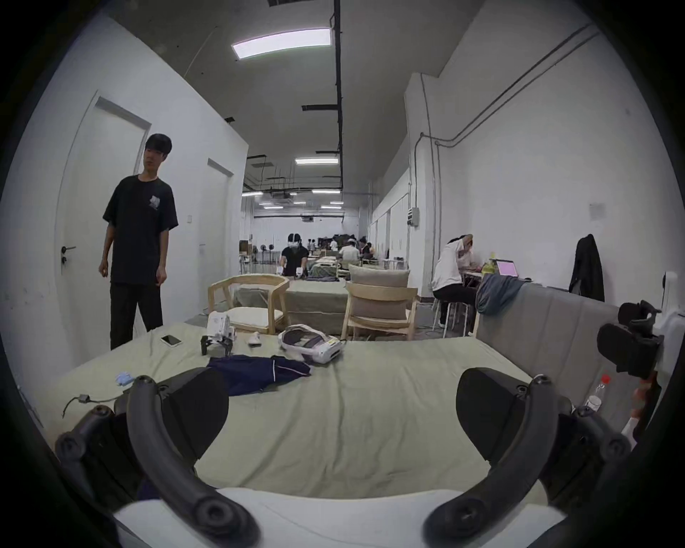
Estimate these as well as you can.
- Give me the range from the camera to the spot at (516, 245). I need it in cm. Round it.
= 186
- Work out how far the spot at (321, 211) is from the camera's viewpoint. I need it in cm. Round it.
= 780
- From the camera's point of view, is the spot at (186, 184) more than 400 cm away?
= no
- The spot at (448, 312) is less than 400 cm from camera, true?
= yes
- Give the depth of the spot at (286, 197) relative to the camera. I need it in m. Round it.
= 7.59
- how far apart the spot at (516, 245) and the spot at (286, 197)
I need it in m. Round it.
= 7.72
